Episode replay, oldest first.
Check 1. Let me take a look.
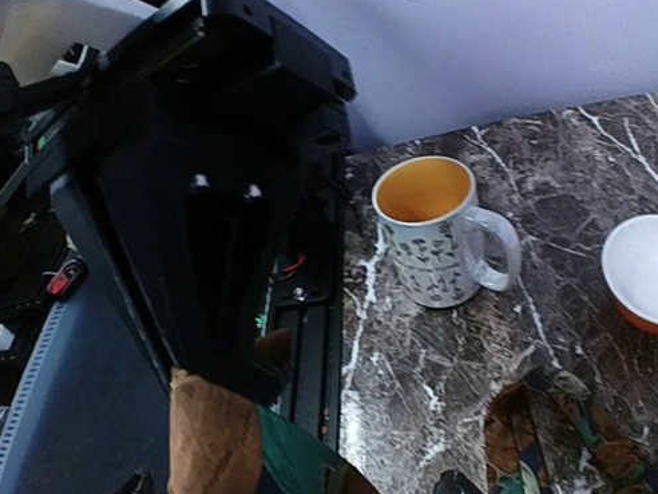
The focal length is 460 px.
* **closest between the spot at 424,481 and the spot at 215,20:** The spot at 215,20
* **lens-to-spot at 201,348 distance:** 115 millimeters
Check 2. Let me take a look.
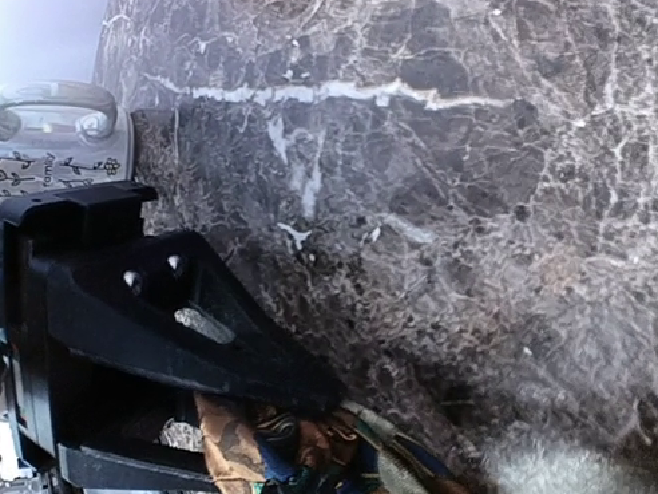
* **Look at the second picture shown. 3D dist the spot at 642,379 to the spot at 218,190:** 171 millimeters
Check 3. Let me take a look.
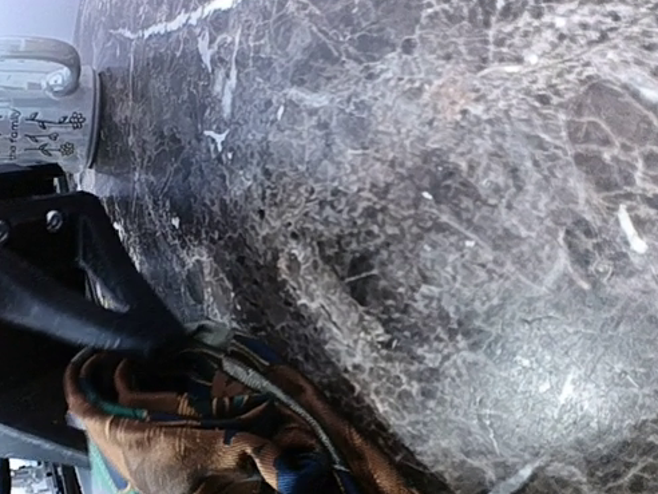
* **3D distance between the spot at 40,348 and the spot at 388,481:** 120 millimeters
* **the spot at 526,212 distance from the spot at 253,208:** 78 millimeters
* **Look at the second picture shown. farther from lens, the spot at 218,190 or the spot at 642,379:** The spot at 218,190
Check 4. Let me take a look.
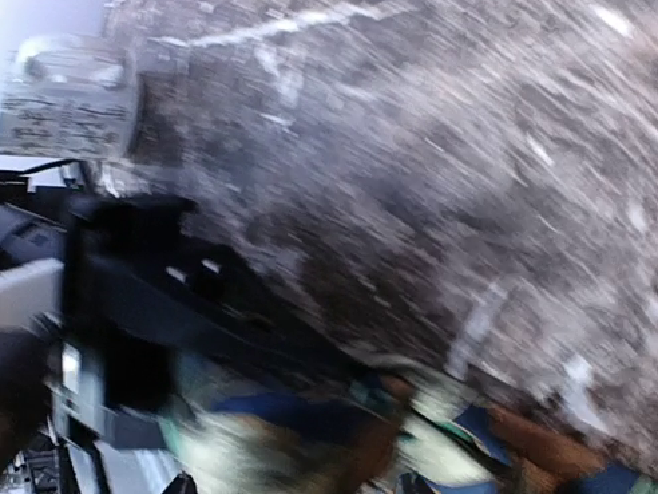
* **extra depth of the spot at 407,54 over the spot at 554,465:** 44 millimeters
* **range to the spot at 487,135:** 123 millimeters
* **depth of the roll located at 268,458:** 110 millimeters
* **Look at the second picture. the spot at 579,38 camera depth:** 76 millimeters
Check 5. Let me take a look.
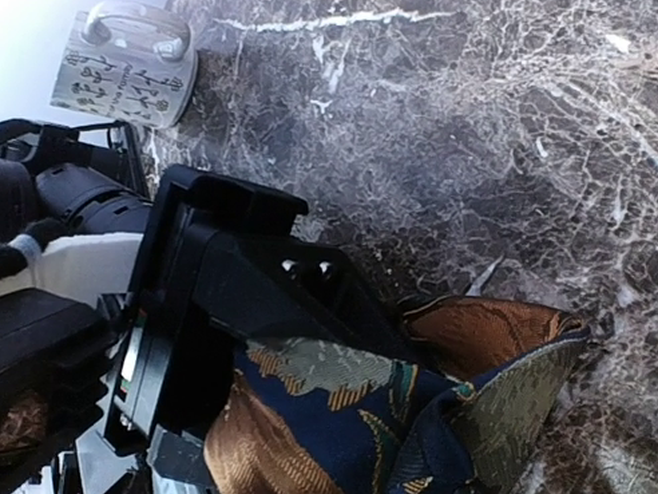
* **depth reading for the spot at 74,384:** 83 millimeters
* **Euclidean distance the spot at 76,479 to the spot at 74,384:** 760 millimeters
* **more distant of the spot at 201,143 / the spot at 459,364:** The spot at 201,143
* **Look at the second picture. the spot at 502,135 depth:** 91 millimeters
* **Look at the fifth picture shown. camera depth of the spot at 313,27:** 233 millimeters
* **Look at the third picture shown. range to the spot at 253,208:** 122 millimeters
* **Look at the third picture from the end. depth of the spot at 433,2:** 73 millimeters
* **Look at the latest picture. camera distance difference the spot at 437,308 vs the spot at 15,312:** 60 millimeters
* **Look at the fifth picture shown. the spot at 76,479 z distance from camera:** 631 millimeters
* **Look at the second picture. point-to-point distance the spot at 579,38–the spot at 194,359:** 112 millimeters
